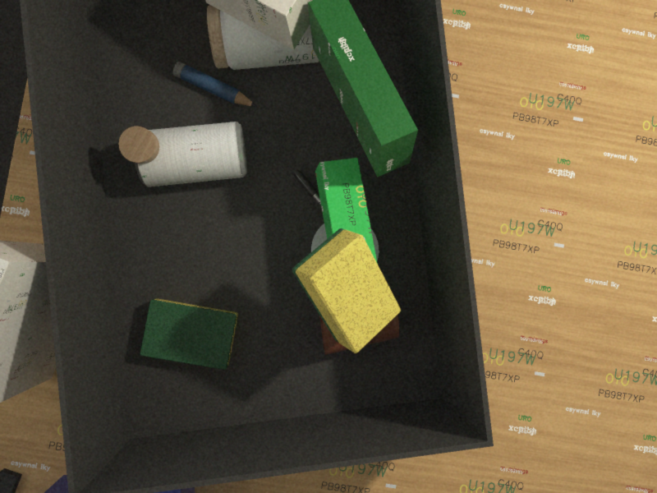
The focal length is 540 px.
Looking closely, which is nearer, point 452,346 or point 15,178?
point 452,346

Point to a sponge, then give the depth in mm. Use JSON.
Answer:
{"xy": [347, 288], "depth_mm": 517}

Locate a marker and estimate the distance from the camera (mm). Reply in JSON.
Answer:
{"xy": [210, 85], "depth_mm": 665}

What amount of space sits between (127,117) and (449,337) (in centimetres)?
47.4

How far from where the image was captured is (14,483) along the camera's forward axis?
25.40 inches

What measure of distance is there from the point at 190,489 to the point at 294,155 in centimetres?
42.4

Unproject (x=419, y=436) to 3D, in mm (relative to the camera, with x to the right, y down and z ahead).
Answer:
(93, 195, 555)

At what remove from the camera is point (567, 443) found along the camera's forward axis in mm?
699

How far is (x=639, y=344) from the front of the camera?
70.9cm

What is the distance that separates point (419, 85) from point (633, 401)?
49.3 cm

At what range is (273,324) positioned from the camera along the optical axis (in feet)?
2.224

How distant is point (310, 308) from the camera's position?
68.1 cm

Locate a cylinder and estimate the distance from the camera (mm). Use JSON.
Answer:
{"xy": [139, 145], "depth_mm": 589}

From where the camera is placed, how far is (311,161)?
0.687 metres

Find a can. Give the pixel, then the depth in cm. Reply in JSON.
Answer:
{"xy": [196, 154], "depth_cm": 61.4}

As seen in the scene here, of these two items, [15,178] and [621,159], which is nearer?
[15,178]

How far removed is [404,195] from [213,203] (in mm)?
242

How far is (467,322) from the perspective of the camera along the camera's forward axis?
0.542 metres

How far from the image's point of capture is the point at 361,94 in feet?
1.718

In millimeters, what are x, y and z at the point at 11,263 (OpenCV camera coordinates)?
(-272, 14, 463)

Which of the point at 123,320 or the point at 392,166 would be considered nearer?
the point at 392,166
